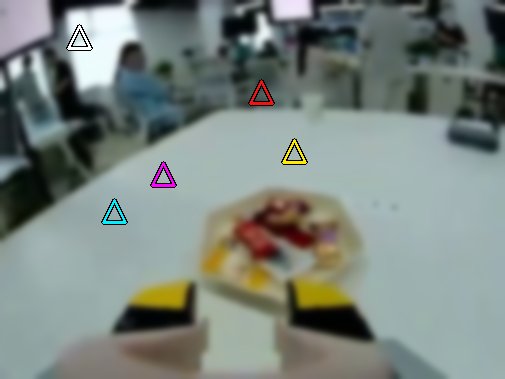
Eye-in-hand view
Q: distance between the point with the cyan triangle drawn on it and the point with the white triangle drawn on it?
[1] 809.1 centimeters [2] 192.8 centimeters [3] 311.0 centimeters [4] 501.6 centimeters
4
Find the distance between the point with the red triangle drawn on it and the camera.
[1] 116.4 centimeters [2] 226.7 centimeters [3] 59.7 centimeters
2
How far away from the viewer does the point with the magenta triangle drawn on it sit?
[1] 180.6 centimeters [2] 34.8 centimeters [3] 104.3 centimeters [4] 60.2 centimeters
4
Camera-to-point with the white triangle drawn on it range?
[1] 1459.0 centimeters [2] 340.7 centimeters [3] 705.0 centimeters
2
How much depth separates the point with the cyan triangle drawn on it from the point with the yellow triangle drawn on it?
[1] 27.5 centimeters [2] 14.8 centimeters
2
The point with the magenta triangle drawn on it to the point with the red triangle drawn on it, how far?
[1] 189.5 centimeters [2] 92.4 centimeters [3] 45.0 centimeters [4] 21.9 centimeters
1
